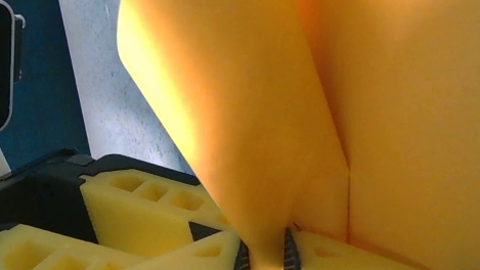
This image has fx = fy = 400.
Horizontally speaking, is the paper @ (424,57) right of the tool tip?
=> yes
